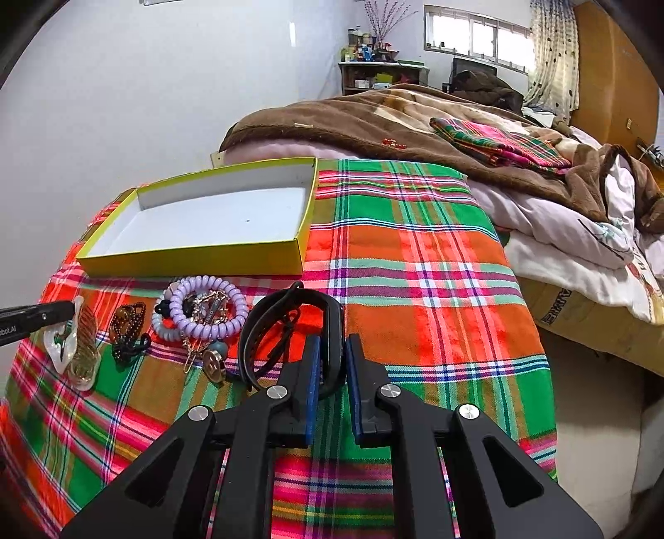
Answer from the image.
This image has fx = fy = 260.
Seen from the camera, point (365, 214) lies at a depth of 23.6 centimeters.
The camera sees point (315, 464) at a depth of 10.3 centimeters.
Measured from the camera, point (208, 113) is 93.4 centimeters away.
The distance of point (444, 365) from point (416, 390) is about 2.4 centimeters.
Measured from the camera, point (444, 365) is 13.2 centimeters away.
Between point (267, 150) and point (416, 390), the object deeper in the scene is point (267, 150).
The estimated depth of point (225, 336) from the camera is 14.6 centimeters.
